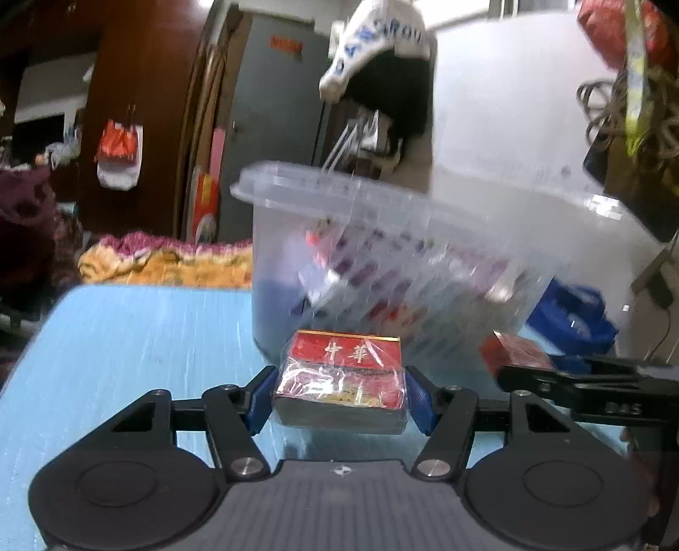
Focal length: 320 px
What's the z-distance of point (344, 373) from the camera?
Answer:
roughly 13.8 centimetres
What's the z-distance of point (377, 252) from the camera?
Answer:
roughly 19.3 centimetres
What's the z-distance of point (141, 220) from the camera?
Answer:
roughly 184.4 centimetres
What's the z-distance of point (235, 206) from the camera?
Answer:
roughly 237.7 centimetres
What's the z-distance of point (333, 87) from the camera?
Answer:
roughly 94.6 centimetres
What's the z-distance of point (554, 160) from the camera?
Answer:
roughly 66.0 centimetres
